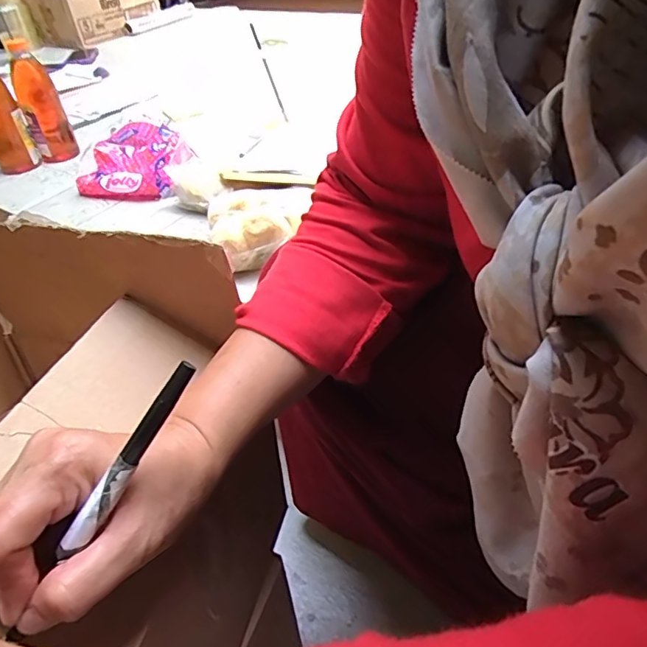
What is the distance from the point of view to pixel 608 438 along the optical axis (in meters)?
0.124

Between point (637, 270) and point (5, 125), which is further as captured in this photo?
point (5, 125)

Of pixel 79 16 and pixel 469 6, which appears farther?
pixel 79 16

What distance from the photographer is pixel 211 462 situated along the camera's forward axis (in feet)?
0.844

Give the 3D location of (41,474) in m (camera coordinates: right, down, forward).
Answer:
(-0.106, 0.057, 0.197)

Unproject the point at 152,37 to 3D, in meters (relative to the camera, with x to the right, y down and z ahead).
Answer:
(-0.612, -1.023, 1.875)

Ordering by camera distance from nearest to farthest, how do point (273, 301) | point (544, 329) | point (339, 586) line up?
1. point (544, 329)
2. point (273, 301)
3. point (339, 586)

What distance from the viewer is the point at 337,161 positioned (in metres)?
0.336

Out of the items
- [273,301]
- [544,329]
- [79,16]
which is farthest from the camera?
[79,16]

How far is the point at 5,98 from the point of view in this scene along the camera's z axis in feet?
3.010

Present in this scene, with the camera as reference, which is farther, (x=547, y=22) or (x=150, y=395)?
(x=150, y=395)

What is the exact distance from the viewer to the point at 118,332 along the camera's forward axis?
13.03 inches

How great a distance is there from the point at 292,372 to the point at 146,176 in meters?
0.622

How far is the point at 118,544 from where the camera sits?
204mm

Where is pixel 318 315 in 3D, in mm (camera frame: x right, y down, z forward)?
(-3, -4, 303)

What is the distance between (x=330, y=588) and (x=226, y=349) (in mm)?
406

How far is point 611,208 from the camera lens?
0.095 meters

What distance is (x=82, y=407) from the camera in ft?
0.967

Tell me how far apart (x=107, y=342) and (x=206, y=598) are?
0.215m

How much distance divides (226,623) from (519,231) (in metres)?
0.379

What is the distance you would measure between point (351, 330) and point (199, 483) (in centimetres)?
11.9

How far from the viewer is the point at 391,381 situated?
35.0 cm

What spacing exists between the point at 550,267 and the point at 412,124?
177 millimetres
